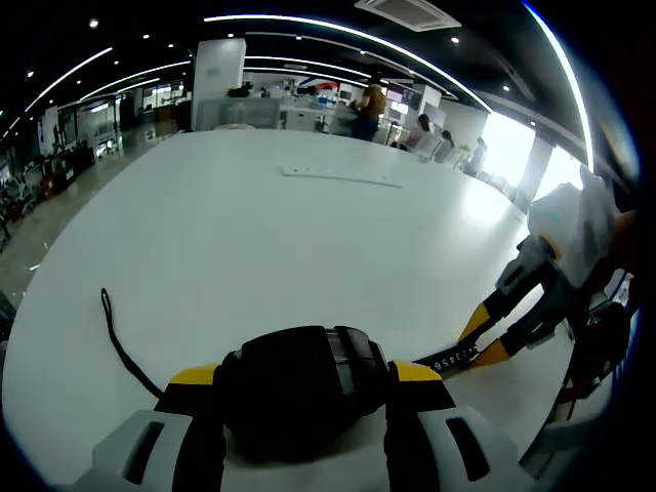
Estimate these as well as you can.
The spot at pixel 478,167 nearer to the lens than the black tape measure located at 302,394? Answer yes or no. no
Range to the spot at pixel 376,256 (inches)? approximately 10.5 in
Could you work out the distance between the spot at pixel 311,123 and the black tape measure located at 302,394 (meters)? approximately 3.198 m
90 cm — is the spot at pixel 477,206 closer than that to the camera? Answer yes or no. yes
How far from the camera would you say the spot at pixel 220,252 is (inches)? approximately 8.9 in
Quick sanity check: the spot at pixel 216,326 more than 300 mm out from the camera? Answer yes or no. no
